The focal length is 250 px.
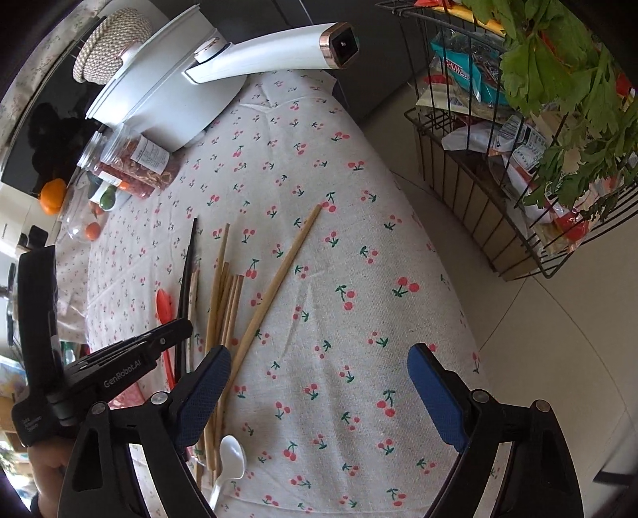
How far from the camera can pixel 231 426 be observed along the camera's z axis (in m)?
0.181

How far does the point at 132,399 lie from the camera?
21.5 cm

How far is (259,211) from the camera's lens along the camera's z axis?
21.7 centimetres

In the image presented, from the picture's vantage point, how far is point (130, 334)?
26.4cm

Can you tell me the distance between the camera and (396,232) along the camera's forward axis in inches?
6.47

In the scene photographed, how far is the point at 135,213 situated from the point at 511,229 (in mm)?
556

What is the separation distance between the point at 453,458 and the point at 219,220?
11.45 inches

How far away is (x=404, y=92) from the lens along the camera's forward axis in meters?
0.521

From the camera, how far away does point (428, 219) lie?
45.4 centimetres

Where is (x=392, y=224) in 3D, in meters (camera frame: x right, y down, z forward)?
(0.051, -0.040, 0.167)

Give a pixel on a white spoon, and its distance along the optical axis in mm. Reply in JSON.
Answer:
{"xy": [231, 458], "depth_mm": 168}

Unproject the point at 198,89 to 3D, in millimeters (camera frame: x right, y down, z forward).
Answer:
(-157, -245, 214)

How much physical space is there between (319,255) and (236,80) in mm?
302

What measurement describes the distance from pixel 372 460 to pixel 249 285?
16.9 centimetres

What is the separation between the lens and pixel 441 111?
0.242m

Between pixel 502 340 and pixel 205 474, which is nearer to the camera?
pixel 205 474

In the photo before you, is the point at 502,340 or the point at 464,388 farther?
the point at 502,340

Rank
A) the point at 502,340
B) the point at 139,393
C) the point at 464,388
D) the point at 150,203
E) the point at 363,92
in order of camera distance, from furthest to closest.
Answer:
the point at 363,92 > the point at 502,340 > the point at 150,203 > the point at 139,393 > the point at 464,388
